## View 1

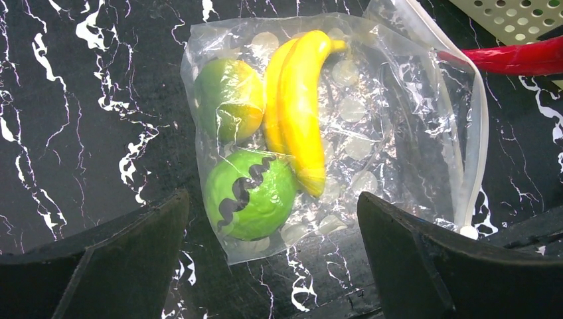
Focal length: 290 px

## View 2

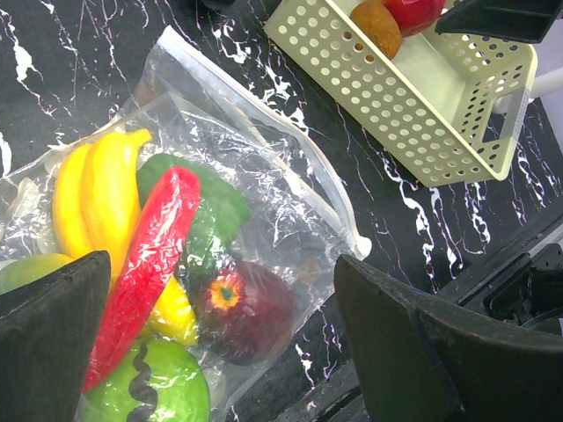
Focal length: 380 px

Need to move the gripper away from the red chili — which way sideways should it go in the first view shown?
left
